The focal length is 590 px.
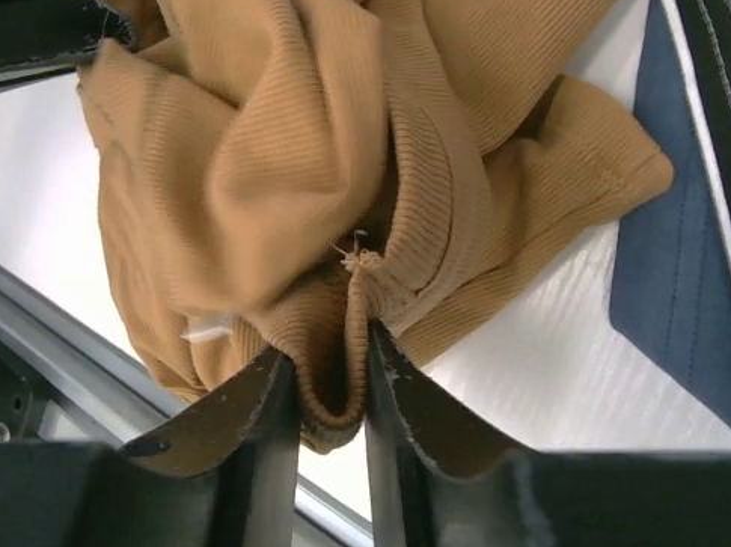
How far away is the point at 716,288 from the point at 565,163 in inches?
2.05

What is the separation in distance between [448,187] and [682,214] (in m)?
0.077

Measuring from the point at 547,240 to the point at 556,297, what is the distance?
0.077 feet

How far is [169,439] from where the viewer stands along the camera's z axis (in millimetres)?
77

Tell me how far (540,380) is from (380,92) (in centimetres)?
11.0

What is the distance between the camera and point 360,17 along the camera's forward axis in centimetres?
13.1

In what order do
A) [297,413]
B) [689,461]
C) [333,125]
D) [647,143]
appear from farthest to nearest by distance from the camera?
[647,143], [333,125], [297,413], [689,461]

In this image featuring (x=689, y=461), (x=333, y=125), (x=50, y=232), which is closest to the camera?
(x=689, y=461)

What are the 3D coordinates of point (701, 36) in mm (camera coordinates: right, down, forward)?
(93, -66, 163)

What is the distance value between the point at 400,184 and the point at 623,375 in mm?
99

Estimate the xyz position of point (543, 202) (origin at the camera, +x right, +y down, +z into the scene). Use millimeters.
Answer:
(51, -20, 171)

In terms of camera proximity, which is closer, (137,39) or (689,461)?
(689,461)

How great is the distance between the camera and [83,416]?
0.294 m

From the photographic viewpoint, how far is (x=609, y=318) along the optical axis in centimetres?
18.0

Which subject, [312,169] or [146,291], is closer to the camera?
[312,169]

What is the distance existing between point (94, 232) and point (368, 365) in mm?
224

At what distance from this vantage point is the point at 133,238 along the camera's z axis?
0.591ft

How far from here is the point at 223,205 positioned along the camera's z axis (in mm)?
134

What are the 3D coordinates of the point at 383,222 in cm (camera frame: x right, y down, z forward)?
(0.4, -1.2, 13.3)

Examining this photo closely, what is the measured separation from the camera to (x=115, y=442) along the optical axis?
0.928ft

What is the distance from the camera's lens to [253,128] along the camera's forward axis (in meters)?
0.129

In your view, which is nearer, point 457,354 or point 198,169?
point 198,169

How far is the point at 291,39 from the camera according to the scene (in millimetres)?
127
